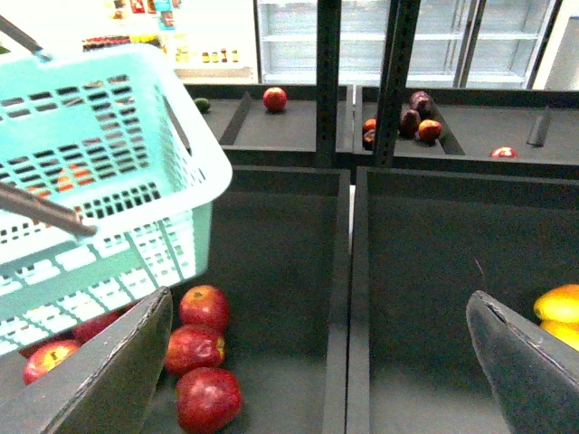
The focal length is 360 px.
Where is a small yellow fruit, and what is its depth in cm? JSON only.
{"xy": [557, 305], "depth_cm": 56.1}
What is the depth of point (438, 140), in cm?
118.0
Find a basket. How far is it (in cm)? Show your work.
Location: (99, 126)
Endpoints: (115, 48), (115, 309)
Size in the image = 309 − 48 = 261 px
True size ≈ 32.4 cm
Depth = focal length × true size ÷ size in the image = 360 × 32.4 ÷ 261 = 44.7 cm
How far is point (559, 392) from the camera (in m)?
0.069
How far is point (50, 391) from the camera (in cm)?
6.2
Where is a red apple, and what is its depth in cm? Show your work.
Location: (208, 391)
Endpoints: (177, 400), (241, 400)
Size in the image = 241 − 177 = 64 px
True size ≈ 7.8 cm
Depth = focal length × true size ÷ size in the image = 360 × 7.8 ÷ 64 = 43.9 cm
